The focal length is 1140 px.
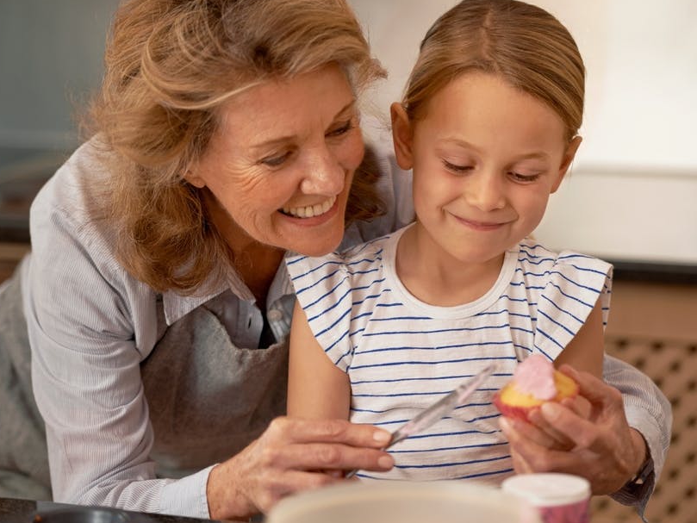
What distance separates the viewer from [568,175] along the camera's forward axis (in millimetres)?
2799

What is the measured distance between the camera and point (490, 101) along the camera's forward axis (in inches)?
48.7

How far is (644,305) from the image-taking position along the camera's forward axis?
7.71 ft

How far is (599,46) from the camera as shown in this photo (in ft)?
9.44

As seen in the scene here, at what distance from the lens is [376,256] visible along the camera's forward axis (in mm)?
1445

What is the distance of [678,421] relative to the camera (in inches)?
97.0

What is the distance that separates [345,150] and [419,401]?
0.31 meters

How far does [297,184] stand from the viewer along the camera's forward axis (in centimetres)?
132

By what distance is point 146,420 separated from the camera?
1521mm

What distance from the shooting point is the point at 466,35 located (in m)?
1.29

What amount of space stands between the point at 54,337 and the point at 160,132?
1.12 feet

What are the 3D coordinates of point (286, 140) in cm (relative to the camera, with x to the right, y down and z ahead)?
(-7, -14, 130)

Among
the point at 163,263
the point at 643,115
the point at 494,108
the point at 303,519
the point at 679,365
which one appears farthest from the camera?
the point at 643,115

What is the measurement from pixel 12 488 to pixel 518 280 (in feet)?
3.63

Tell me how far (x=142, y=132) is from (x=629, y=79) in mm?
1808

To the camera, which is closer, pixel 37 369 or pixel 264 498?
pixel 264 498

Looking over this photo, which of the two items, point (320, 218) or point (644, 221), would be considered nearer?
point (320, 218)

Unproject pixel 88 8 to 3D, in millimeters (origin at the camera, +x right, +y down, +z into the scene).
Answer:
(-721, -702, 3173)

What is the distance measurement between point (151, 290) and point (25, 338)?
538 millimetres

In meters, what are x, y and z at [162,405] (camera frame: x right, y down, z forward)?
(-0.27, 0.21, 1.67)

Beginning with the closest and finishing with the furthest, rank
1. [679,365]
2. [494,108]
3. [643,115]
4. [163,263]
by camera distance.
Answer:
[494,108], [163,263], [679,365], [643,115]

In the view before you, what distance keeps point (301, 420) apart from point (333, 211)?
0.90 feet

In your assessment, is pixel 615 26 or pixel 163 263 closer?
pixel 163 263
